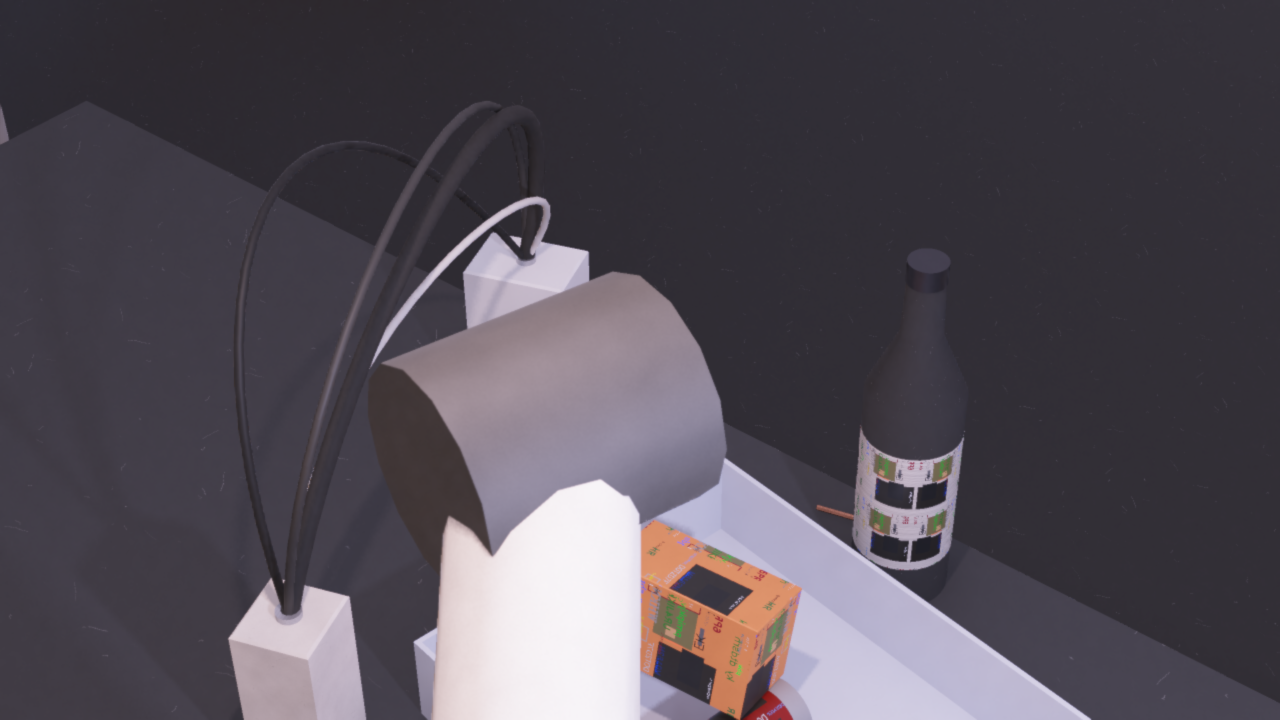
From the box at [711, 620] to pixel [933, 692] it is 0.2 metres.
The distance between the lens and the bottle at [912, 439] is 1.5 metres.
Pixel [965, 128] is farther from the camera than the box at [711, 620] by 2.1 metres.
